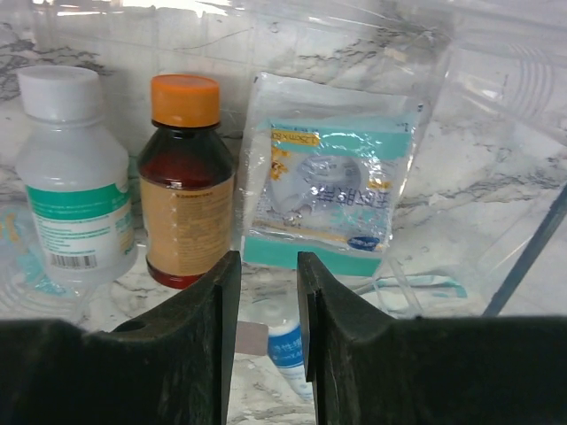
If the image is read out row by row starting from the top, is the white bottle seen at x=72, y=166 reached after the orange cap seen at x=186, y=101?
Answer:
Yes.
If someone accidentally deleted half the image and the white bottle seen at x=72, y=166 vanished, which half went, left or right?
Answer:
Left.
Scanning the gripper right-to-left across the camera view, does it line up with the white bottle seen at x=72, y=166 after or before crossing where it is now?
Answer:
After.
